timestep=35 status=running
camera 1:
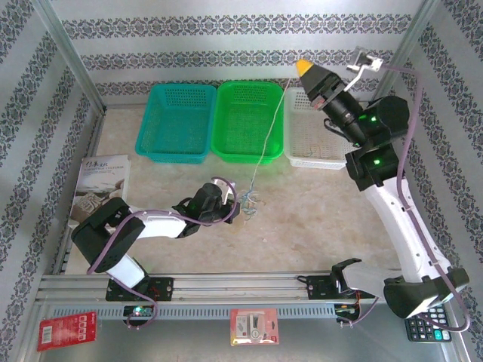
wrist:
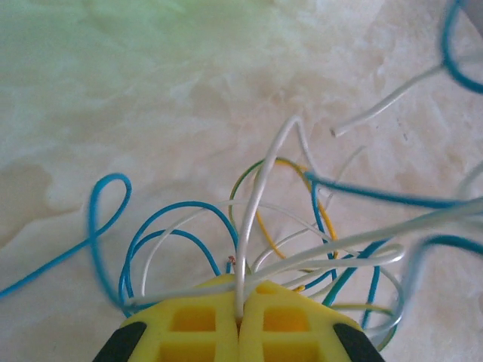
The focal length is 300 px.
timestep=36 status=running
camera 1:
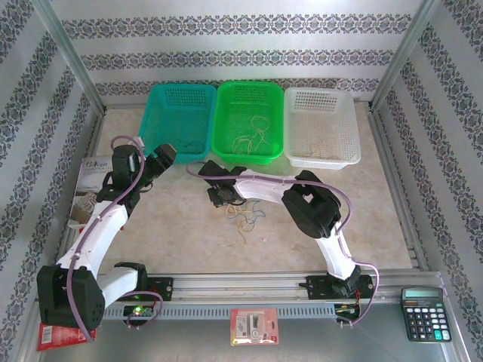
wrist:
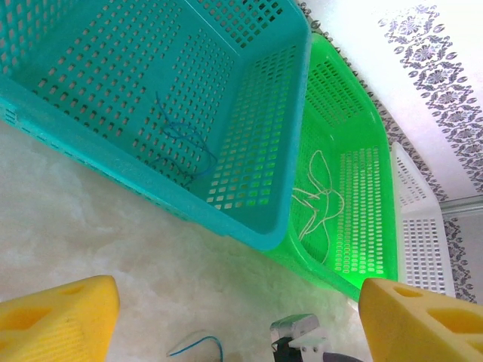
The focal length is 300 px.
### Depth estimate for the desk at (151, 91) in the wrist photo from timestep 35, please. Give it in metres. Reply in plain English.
Its depth is about 0.152 m.

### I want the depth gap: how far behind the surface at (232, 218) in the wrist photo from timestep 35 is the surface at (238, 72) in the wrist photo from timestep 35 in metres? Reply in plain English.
The surface at (238, 72) in the wrist photo from timestep 35 sits 0.035 m further back.

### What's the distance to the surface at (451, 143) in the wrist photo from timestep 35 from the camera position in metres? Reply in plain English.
0.278 m or so.

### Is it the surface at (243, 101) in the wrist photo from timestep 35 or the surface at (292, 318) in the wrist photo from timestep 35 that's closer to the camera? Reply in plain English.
the surface at (292, 318) in the wrist photo from timestep 35

